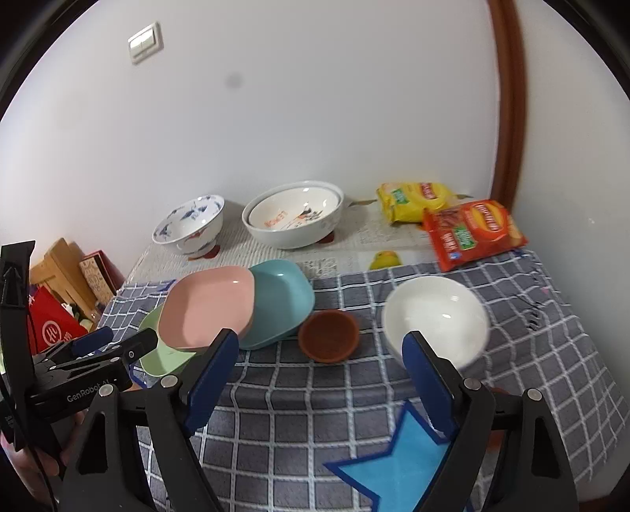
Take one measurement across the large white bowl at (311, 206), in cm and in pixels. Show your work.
Physical size ≈ 18.6 cm
Opposite edges: (244, 224), (343, 206)
Size in the image = √((343 − 244)² + (224 − 206)²) = 101 px
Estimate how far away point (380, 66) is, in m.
0.356
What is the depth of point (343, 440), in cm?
20.5
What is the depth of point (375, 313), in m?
0.321
